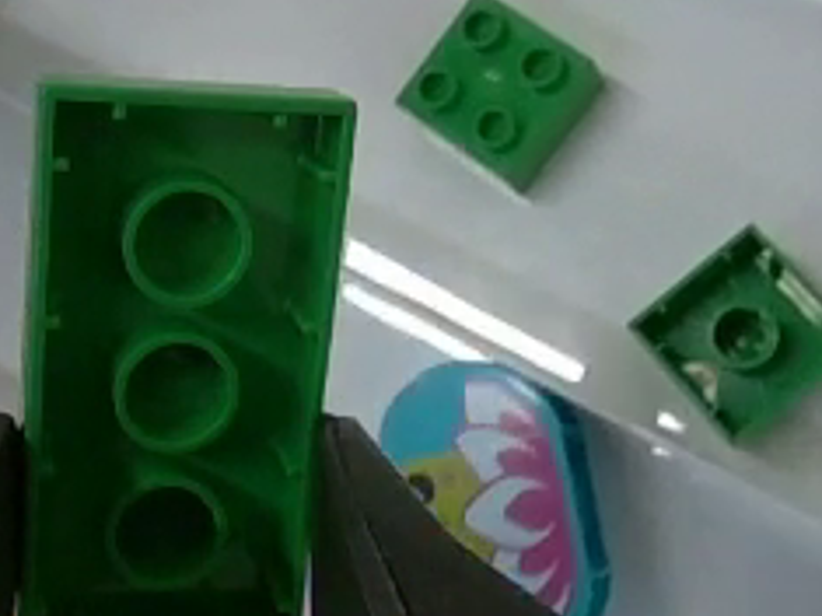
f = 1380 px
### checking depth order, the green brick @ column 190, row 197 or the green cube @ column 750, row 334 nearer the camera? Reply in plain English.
It looks like the green brick is nearer.

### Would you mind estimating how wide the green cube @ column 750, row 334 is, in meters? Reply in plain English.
About 0.031 m, judging by the image.

